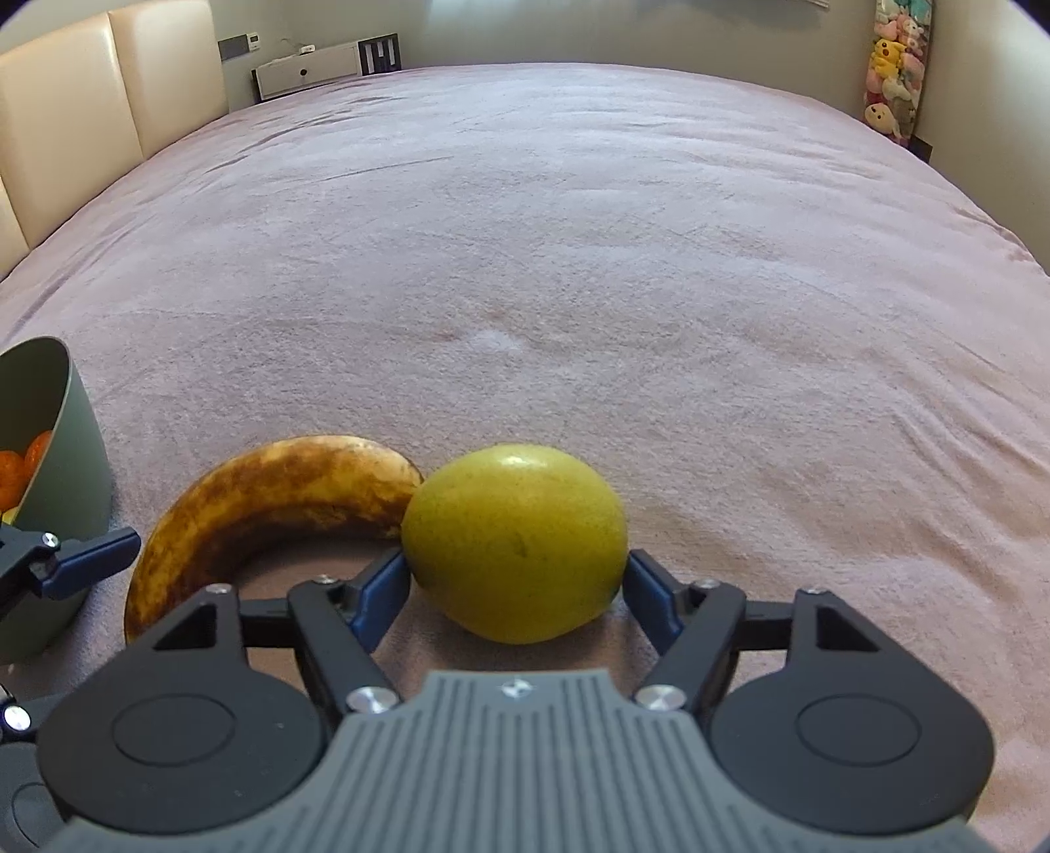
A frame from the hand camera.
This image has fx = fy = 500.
(1) gripper aperture needed for the yellow fruit at [516, 534]?
Solution: 55 mm
(2) Work out how far the yellow fruit at [516, 534] is from the camera's viewpoint.
Solution: 112 mm
(3) What's the depth to the banana at [279, 493]?
Solution: 159 mm
(4) Could you estimate how far the pink bedspread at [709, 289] is from the camera?
Solution: 266 mm
